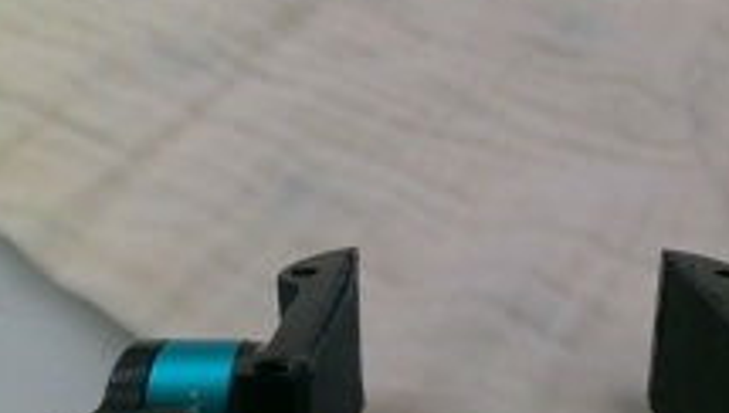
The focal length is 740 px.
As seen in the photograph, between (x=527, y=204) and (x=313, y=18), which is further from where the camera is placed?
(x=313, y=18)

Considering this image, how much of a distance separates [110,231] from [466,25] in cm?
9.7

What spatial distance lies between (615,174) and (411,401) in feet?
0.230

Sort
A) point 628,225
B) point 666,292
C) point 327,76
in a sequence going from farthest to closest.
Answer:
point 327,76, point 628,225, point 666,292

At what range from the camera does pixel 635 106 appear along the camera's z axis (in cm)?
17.0

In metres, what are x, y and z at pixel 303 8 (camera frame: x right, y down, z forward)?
(-0.014, -0.048, 0.186)

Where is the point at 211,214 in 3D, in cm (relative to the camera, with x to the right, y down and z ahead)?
(-2.9, 0.2, 14.7)

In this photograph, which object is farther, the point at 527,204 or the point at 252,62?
the point at 252,62

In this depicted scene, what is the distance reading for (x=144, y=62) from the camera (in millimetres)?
173

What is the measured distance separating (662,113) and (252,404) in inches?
5.24

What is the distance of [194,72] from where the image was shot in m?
0.171

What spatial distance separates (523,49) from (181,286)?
100 millimetres

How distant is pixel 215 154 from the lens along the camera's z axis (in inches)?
6.17

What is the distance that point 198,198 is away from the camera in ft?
0.491

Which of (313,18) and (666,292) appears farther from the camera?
(313,18)

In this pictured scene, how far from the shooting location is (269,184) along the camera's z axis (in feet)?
0.499

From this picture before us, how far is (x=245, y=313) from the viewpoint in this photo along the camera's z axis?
13.4 cm

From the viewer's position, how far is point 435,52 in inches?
7.03

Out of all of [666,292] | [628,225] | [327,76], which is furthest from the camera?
[327,76]

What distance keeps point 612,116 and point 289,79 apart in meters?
0.074

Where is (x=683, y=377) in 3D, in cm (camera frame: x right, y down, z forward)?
(4.1, 2.2, 9.0)

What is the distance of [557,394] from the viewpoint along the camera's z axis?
0.125m

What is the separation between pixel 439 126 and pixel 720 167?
0.064 meters
